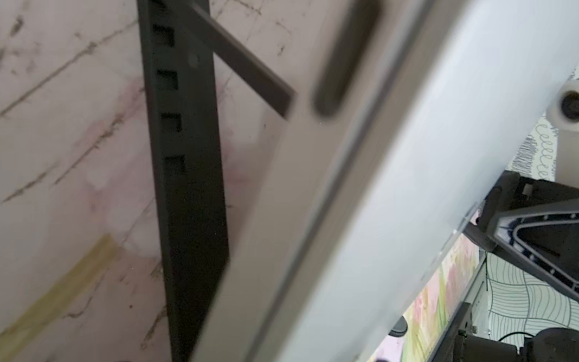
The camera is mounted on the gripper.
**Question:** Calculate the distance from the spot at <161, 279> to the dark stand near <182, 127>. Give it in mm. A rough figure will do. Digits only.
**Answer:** 51

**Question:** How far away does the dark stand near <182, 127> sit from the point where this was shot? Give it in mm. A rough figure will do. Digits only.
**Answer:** 128

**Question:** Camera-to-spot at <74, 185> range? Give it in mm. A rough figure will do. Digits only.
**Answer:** 98

